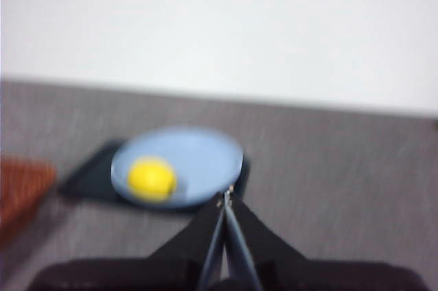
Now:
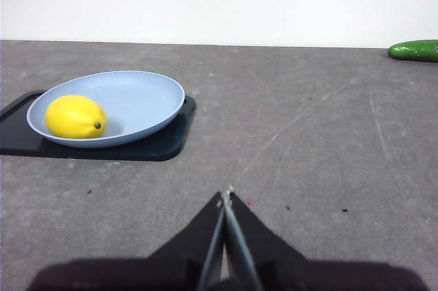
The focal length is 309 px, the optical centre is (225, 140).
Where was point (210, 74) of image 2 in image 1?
[262, 131]
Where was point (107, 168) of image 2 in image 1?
[175, 226]
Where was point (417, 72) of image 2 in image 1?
out of view
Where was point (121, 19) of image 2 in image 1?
[184, 72]
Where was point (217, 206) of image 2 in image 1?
on the gripper
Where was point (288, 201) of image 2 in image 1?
hidden
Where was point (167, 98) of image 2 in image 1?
[225, 159]
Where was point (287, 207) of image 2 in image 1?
hidden
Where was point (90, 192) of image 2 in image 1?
hidden
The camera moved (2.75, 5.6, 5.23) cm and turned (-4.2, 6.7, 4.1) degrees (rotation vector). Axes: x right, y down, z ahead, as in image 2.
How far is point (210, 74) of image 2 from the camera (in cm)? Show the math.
Match in image 1: (262, 131)
Lens distortion: small
With the camera's turn undone = (262, 131) rotated by (4.2, -6.7, -4.1) degrees = (224, 107)
Disparity in y = 107 - 74 = 33 px
Pixels from centre = 107 - 140 = -33 px
Depth = (focal length * move down - pixels from centre * move ahead) / disparity = (309 * 5.6 - (-33) * 5.23) / 33 = (1730.4 - (-172.59)) / 33 = 1902.99 / 33 = 57.7 cm
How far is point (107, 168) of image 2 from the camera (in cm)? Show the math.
Match in image 1: (175, 226)
Lens distortion: small
With the camera's turn undone = (175, 226) rotated by (4.2, -6.7, -4.1) degrees = (144, 208)
Disparity in y = 208 - 168 = 40 px
Pixels from centre = 208 - 140 = 68 px
Depth = (focal length * move down - pixels from centre * move ahead) / disparity = (309 * 5.6 - 68 * 5.23) / 40 = (1730.4 - 355.64) / 40 = 1374.76 / 40 = 34.4 cm
